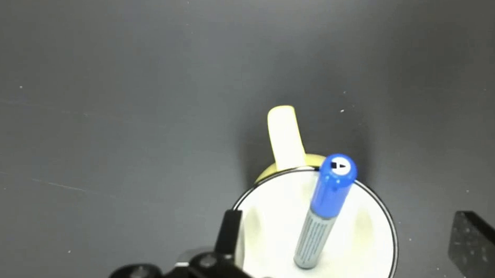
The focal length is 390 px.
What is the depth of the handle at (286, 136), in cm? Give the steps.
Physical span ≈ 1.7 cm
Opposite edges: (269, 140), (300, 134)
Span in the image = √((300 - 269)² + (140 - 134)²) = 32 px
Depth = focal length × physical span / span in the image = 390 × 1.7 / 32 = 20.7 cm
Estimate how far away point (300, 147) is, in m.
0.216
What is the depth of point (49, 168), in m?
0.299
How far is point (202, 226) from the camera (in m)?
0.303
